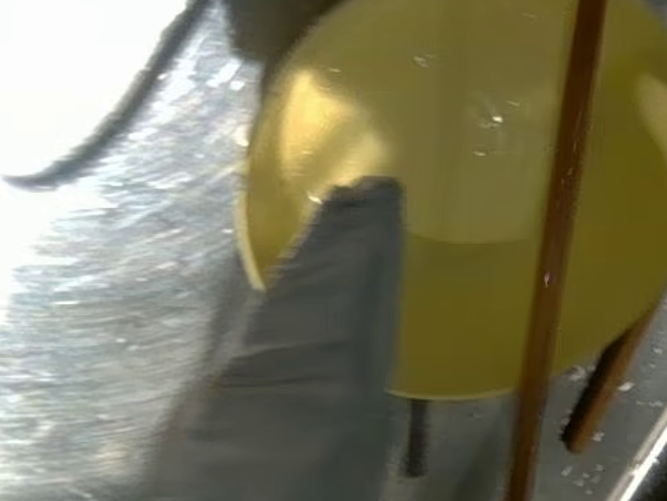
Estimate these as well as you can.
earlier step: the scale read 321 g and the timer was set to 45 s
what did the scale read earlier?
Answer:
321 g
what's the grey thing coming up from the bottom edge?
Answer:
a gripper finger
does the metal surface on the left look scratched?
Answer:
yes, it does
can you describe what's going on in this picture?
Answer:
it's a blurry close-up of a shiny, scratched metal surface with a rounded, yellowish piece on the right. a grey gripper finger reaches up from the bottom, and thin brown sticks can be seen on the right side. there's a bright white area in the top left.
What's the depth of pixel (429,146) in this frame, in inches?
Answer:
9.5 in
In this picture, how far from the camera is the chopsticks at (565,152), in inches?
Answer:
9.2 in
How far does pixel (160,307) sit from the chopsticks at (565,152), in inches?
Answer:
4.9 in
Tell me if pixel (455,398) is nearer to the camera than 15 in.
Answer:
Yes
